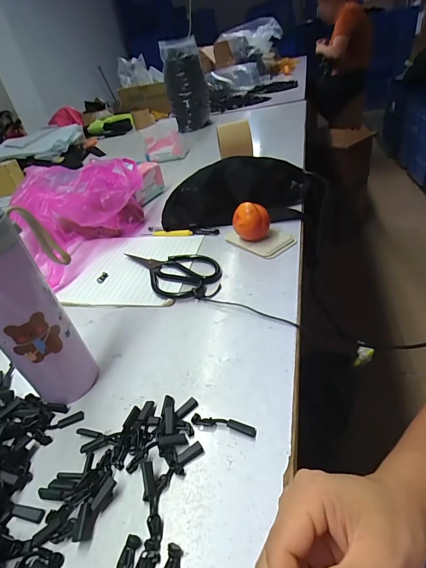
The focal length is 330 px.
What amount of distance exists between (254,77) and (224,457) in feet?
7.03

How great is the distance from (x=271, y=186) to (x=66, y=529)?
54.7 cm

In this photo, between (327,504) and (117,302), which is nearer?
(327,504)

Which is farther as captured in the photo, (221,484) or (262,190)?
(262,190)

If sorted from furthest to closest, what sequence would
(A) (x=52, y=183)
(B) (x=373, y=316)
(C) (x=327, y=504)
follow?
(B) (x=373, y=316) > (A) (x=52, y=183) > (C) (x=327, y=504)

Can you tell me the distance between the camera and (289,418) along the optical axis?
28.7 cm

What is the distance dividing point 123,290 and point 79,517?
0.29m

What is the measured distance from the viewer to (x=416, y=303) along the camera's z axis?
1.51 metres

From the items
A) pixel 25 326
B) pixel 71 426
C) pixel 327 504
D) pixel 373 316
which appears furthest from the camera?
pixel 373 316

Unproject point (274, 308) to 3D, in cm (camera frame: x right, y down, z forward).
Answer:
(7.5, 3.0, 39.6)

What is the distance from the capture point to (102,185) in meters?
0.60

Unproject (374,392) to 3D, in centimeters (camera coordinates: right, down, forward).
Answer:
(57.0, 38.2, 115.1)

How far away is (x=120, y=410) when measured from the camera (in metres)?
0.32

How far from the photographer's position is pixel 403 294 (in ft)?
5.10

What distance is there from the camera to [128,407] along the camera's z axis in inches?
12.80

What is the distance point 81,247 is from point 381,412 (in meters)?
1.10

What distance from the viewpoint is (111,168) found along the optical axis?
59.9cm

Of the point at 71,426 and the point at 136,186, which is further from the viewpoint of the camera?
the point at 136,186

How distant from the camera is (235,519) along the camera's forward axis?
0.23 m

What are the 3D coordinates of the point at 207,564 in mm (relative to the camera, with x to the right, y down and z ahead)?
(-4, 187, 218)

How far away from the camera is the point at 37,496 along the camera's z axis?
270mm

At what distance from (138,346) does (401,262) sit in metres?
1.64

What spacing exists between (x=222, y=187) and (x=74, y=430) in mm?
440
